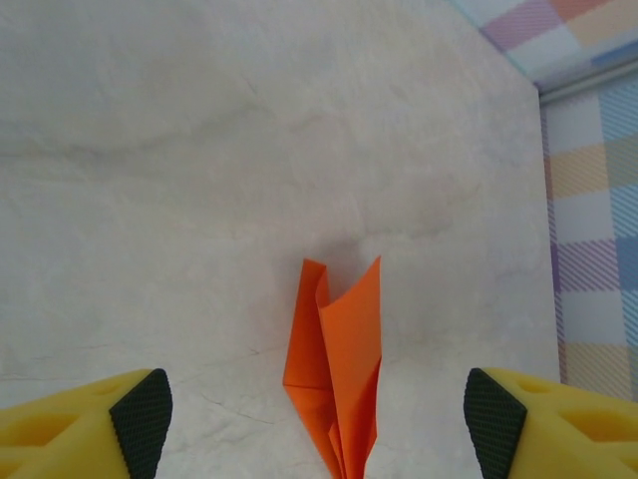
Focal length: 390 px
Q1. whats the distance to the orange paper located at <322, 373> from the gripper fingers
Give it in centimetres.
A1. About 22.0 centimetres straight-line.

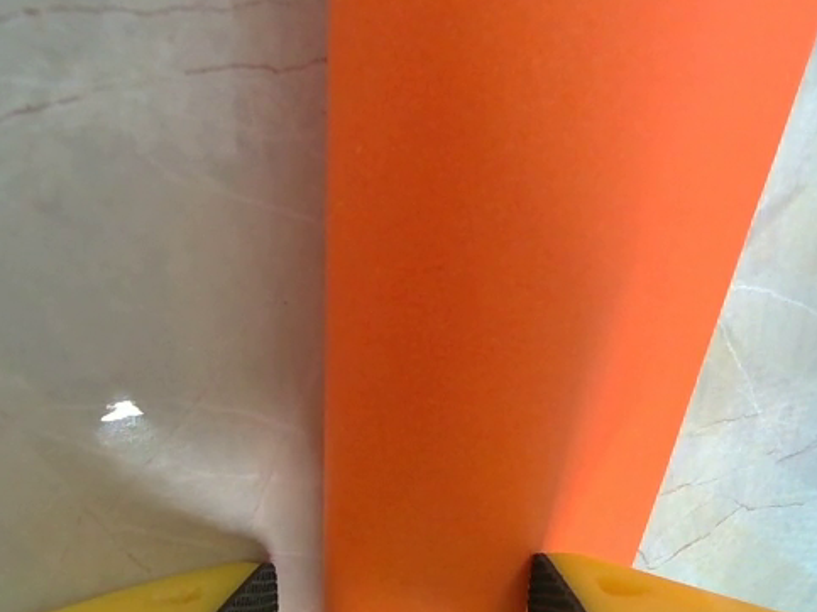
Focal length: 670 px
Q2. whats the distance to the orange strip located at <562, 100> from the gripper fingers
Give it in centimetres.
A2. About 6.7 centimetres straight-line.

